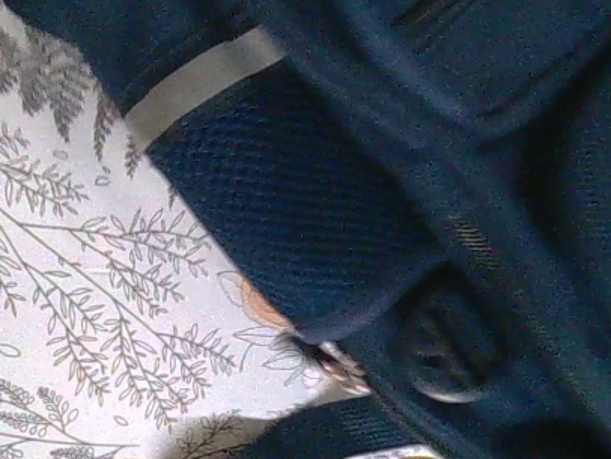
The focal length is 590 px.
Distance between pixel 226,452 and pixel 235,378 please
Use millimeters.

29 mm.

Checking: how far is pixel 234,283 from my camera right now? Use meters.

0.227 m.

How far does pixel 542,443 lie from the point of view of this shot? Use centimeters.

17.4 cm.

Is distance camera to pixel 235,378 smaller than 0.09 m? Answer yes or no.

No.

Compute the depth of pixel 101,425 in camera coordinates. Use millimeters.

205 mm.

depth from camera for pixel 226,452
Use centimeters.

22.3 cm.

